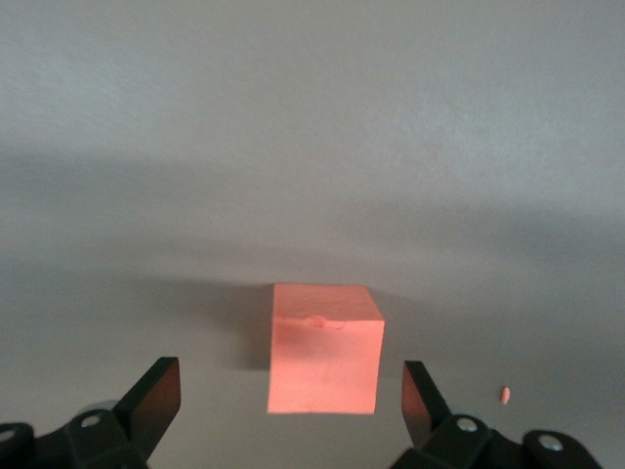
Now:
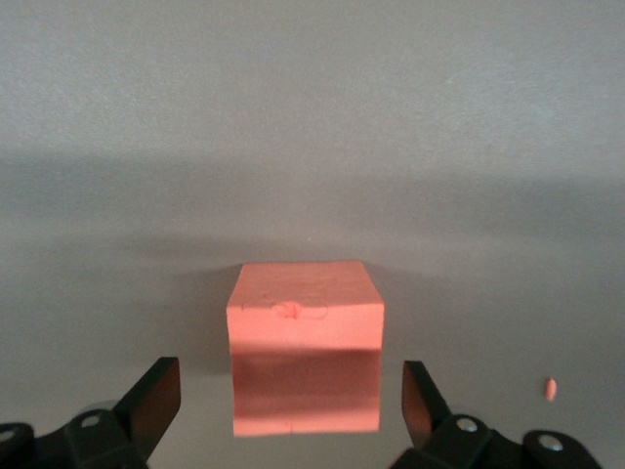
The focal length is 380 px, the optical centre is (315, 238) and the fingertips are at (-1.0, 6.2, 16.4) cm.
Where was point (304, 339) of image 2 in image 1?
[326, 344]
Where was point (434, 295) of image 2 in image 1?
[420, 315]
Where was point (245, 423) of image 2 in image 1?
[277, 404]
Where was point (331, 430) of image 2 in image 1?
[340, 412]
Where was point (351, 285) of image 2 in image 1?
[359, 305]
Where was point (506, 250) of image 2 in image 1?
[481, 277]
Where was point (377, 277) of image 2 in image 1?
[378, 300]
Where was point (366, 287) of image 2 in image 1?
[371, 308]
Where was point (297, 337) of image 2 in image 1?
[321, 341]
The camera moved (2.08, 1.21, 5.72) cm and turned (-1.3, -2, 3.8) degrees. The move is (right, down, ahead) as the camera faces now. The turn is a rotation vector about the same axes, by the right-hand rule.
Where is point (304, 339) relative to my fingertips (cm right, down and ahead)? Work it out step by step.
Same point in image 1: (326, 344)
Lens distortion: small
Corrected for the turn = (326, 344) rotated by (1.3, 2, -3.8) degrees = (346, 334)
Disparity in x = 346 - 304 = 42 px
Pixels from centre = 346 - 315 = 31 px
Depth = (focal length * move right - pixels from centre * move ahead) / disparity = (380 * 2.08 - 31 * 5.72) / 42 = (790.4 - 177.32) / 42 = 613.08 / 42 = 14.6 cm
Right of the camera = (x - centre x) * depth / focal length = (304 - 315) * 14.6 / 380 = -0.4 cm
Down from the camera = (y - centre y) * depth / focal length = (339 - 238) * 14.6 / 380 = 3.9 cm
Offset = (right, down, depth) - fingertips = (-0.4, 3.9, 14.6) - (-1.0, 6.2, 16.4) = (0.6, -2.3, -1.8) cm
If I closed now, would that point be between the fingertips? no
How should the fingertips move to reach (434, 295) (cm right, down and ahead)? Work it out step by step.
Same point in image 1: (420, 315)
Lens distortion: small
Corrected for the turn = (420, 315) rotated by (1.3, 2, -3.8) degrees = (439, 299)
Disparity in x = 439 - 434 = 5 px, too small to triangulate
Depth ~ 20.6 cm
Right of the camera = (x - centre x) * depth / focal length = (434 - 315) * 20.6 / 380 = 6.5 cm
Down from the camera = (y - centre y) * depth / focal length = (295 - 238) * 20.6 / 380 = 3.1 cm
Offset = (right, down, depth) - fingertips = (6.5, 3.1, 20.6) - (-1.0, 6.2, 16.4) = (7.5, -3.1, 4.2) cm
If I closed now, would that point be between the fingertips? no
